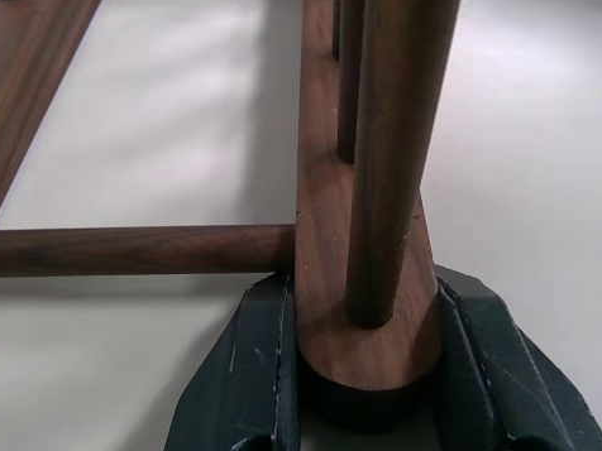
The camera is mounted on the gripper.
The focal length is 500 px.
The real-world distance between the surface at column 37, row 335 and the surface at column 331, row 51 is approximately 10 centimeters.
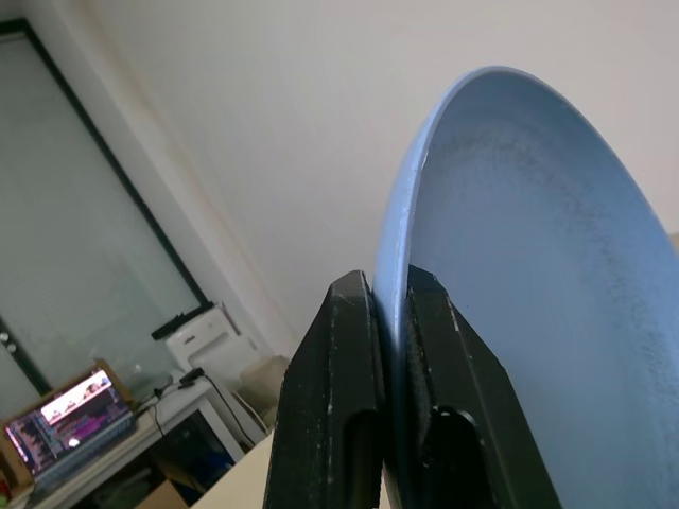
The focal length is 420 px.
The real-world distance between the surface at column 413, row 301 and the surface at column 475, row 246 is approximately 7 centimeters.
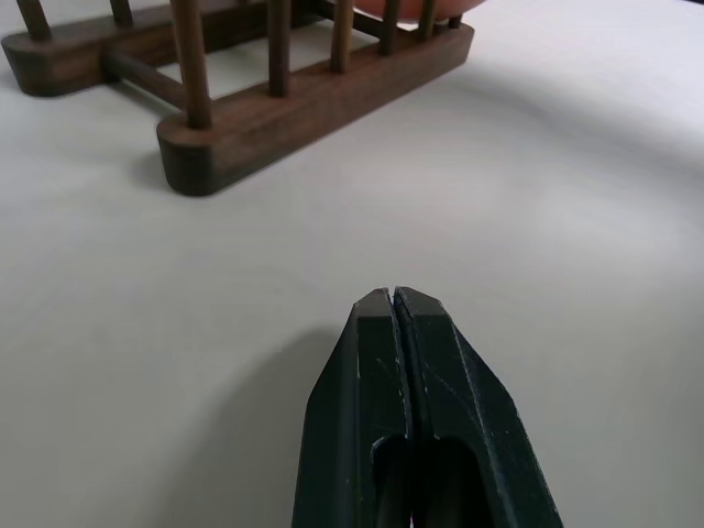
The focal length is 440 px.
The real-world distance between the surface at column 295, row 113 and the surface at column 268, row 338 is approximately 10 centimeters.
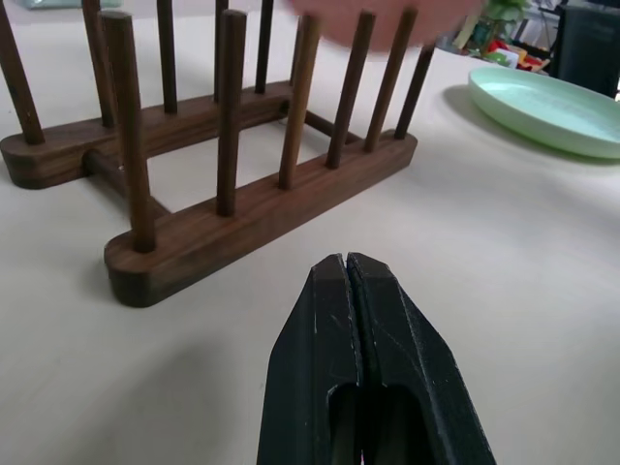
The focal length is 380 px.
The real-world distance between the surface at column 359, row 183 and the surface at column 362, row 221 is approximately 3 centimeters.
